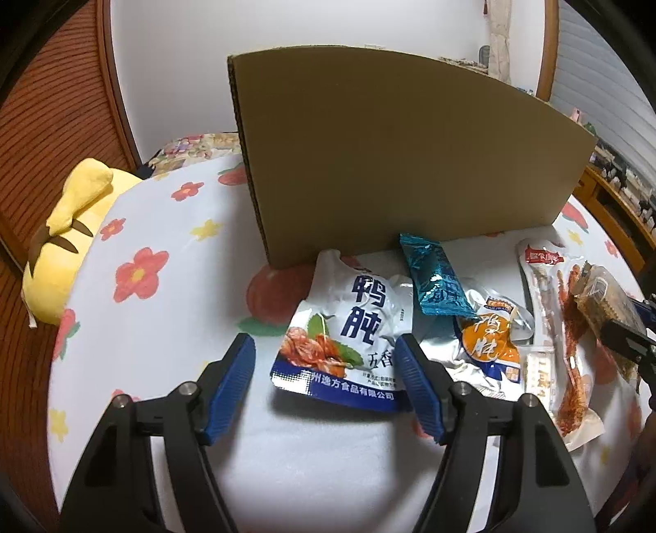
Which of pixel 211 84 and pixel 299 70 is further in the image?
pixel 211 84

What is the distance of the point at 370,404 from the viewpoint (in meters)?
0.10

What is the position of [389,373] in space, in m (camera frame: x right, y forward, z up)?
(0.029, 0.107, -0.047)

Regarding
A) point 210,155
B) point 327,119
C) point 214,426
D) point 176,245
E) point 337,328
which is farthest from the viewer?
point 210,155

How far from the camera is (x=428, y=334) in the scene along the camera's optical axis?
126 mm

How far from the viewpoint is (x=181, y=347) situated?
0.397ft

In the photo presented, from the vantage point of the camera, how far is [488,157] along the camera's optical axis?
112 millimetres

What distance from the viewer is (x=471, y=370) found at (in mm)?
105

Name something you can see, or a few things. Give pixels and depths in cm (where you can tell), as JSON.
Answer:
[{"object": "plush toy", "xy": [62, 254]}, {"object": "snack packets", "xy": [451, 328], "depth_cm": 12.6}]

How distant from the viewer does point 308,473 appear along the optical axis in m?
0.09

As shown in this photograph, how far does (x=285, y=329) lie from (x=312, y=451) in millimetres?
65

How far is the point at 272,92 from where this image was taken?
0.07 metres

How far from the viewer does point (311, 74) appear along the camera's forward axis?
69 mm

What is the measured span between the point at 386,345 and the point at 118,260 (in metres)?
0.22

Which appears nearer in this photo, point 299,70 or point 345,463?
point 299,70

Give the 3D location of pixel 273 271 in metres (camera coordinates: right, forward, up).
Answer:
(-0.033, 0.155, 0.000)

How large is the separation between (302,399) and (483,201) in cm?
16.4

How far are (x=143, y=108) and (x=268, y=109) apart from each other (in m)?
2.15
